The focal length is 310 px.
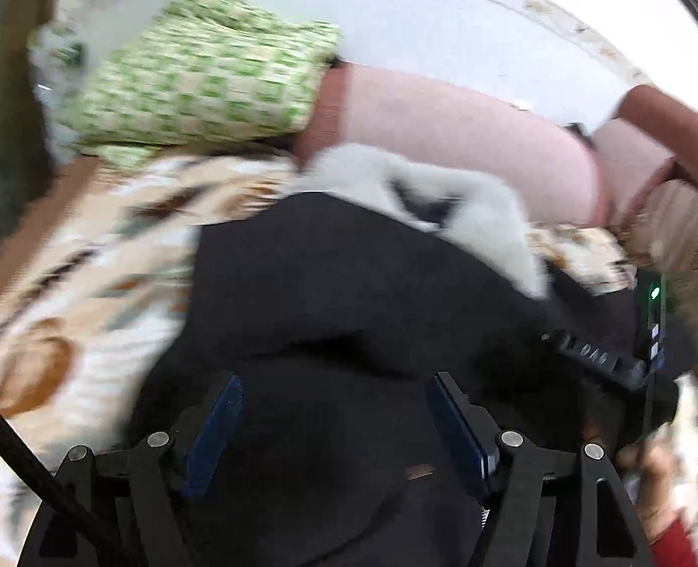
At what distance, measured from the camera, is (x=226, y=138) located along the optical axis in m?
0.454

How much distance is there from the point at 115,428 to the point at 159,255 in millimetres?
216

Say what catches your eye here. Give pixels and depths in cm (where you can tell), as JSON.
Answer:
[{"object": "black coat", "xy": [338, 281]}, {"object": "green checked pillow", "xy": [198, 71], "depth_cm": 35.9}, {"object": "leaf-print blanket", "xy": [63, 281]}, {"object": "pink headboard", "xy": [463, 126], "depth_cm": 51.2}]

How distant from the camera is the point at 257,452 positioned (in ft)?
0.568

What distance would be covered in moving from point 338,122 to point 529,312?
453mm

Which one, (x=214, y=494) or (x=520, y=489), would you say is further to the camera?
(x=214, y=494)

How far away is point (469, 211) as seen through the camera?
15.06 inches

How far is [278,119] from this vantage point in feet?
1.351

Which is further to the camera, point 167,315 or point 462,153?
point 462,153

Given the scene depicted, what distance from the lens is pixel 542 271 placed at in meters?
0.374

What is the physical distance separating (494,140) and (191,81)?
56.0 centimetres

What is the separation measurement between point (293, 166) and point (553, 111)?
2.610ft

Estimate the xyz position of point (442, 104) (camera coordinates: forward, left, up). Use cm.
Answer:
(51.0, -18.6, 35.2)

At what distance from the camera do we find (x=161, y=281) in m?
0.296

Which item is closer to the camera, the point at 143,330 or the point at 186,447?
the point at 186,447

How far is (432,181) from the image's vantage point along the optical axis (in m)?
0.425

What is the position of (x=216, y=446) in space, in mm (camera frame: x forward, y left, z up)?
(78, 40, -50)

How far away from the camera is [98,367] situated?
0.674ft
